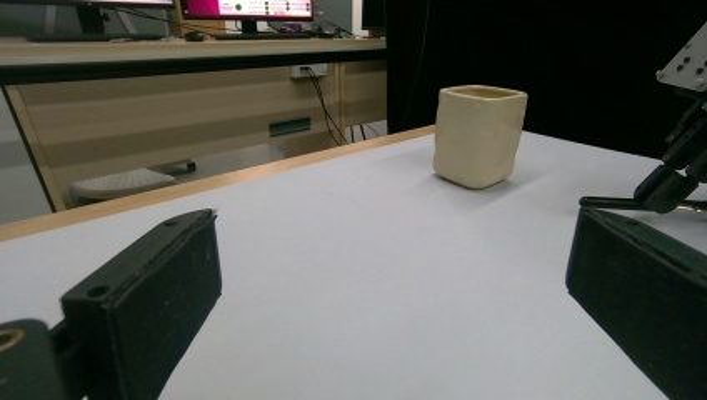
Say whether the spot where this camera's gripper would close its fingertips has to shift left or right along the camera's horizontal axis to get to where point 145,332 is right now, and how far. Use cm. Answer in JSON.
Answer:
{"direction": "left", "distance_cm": 4.6}

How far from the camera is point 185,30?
1.734 metres

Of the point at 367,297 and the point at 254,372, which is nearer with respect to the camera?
the point at 254,372

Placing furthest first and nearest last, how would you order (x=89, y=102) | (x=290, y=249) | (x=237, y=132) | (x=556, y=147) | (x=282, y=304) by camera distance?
1. (x=237, y=132)
2. (x=89, y=102)
3. (x=556, y=147)
4. (x=290, y=249)
5. (x=282, y=304)

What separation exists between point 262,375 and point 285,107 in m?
1.495

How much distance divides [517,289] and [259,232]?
0.228 m

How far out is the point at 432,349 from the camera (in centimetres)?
22.0

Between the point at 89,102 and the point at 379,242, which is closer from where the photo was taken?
the point at 379,242

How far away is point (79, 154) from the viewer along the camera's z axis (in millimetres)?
1197

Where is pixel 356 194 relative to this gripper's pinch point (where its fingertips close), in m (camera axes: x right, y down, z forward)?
(-0.007, -0.014, 0.309)

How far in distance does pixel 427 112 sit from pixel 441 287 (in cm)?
122.9

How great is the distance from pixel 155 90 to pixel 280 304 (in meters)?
1.275

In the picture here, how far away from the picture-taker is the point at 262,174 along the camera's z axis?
535 millimetres

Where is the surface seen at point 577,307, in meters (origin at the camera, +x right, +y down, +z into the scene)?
(0.156, 0.075, 0.251)

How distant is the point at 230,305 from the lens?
0.253 metres

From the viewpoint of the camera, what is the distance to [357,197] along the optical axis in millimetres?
416

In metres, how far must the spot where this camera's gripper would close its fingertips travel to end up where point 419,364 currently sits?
0.133

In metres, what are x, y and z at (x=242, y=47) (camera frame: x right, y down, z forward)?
(-0.418, -0.573, 1.351)

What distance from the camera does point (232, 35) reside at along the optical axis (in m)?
1.564

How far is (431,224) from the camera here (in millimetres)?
360

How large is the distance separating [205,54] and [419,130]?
0.930m

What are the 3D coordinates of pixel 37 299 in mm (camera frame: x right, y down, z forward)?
(-227, 71, 257)

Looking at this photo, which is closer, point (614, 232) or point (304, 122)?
point (614, 232)

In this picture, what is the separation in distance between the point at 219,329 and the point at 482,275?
0.197m

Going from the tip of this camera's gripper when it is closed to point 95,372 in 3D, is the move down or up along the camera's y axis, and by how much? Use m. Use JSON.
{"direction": "down", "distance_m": 0.020}

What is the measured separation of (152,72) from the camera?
0.966 metres

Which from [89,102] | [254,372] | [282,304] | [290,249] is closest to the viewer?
[254,372]
